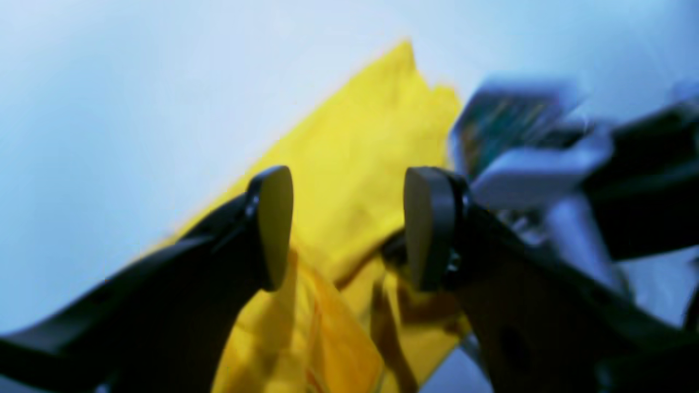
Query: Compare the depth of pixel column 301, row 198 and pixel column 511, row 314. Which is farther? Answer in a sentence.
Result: It's pixel column 301, row 198.
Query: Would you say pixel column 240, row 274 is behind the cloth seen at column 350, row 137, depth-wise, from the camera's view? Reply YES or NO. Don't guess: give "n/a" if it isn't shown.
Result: NO
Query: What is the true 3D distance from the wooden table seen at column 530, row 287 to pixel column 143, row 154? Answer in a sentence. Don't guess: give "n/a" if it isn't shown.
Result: n/a
